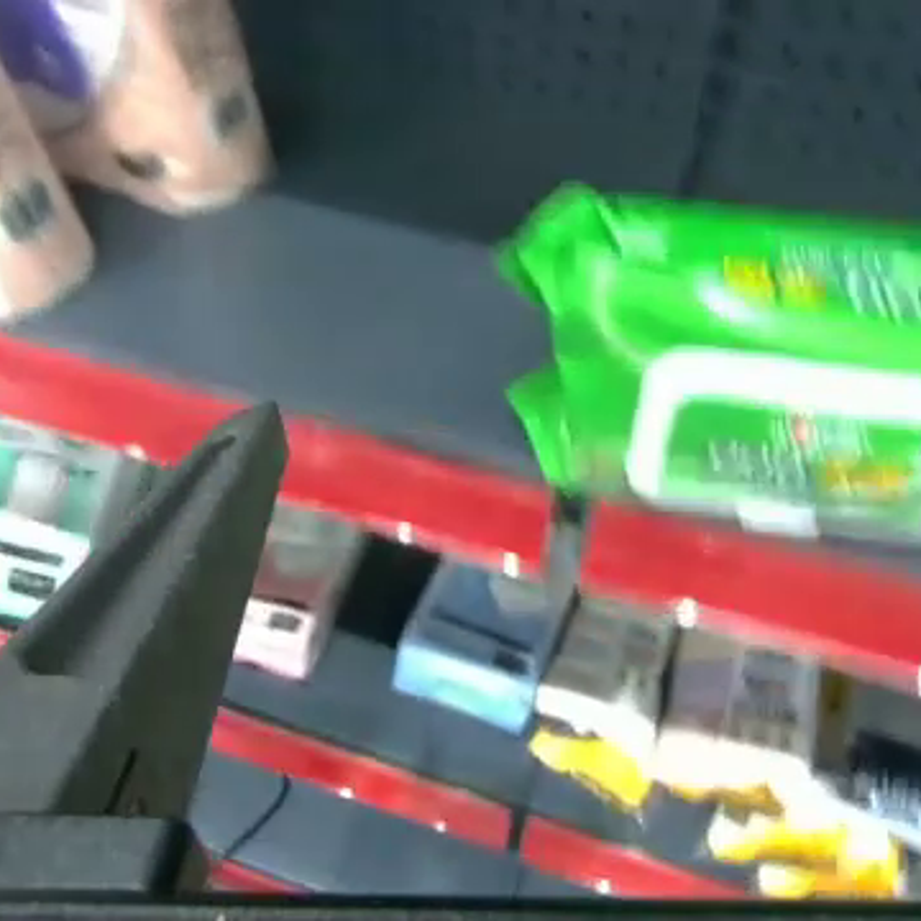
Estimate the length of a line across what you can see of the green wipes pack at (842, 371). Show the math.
True span ≈ 11.0 cm
Edges: (826, 526), (859, 223)
Apparent span = √((859 - 826)² + (526 - 223)²) = 305 px
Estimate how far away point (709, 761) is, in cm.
67.4
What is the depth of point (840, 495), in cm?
30.4
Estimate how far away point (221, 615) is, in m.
0.103
